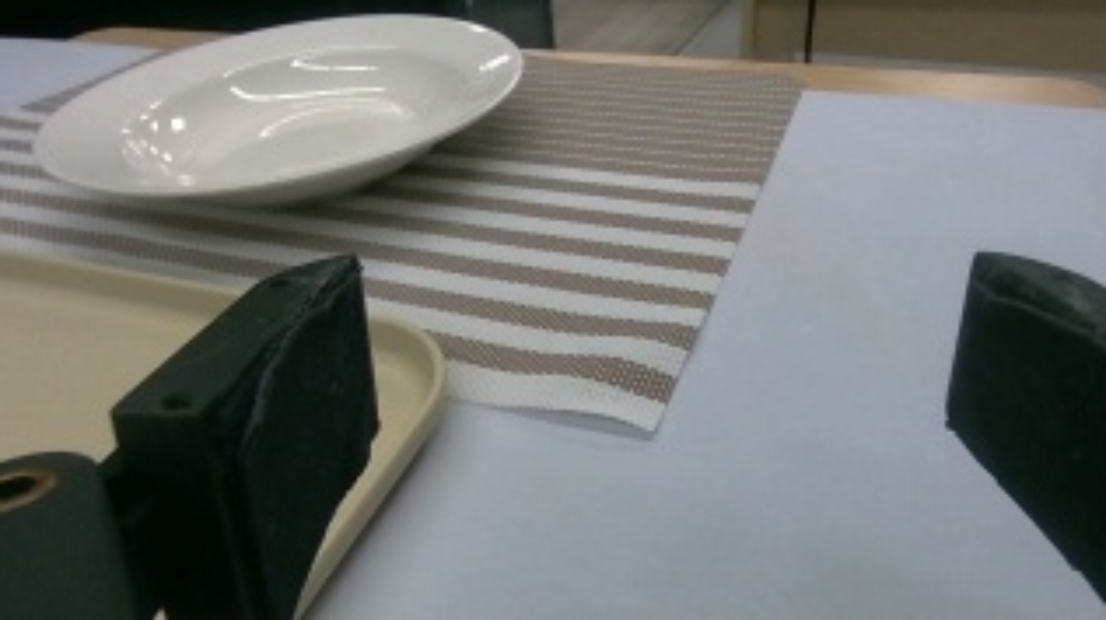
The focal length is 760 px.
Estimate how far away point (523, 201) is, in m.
0.321
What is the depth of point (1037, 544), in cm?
17.2
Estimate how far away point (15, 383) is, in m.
0.239
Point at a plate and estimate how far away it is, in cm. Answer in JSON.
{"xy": [281, 96], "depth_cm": 40.6}
